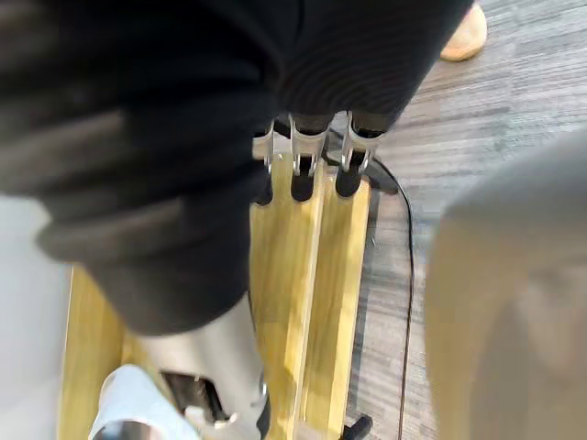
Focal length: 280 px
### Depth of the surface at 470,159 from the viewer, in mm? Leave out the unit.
489

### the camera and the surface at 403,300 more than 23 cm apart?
Yes.

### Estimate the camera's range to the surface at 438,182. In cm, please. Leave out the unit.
52.0

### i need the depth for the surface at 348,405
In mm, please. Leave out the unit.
609

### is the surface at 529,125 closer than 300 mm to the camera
No.

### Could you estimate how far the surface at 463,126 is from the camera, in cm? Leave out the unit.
49.8

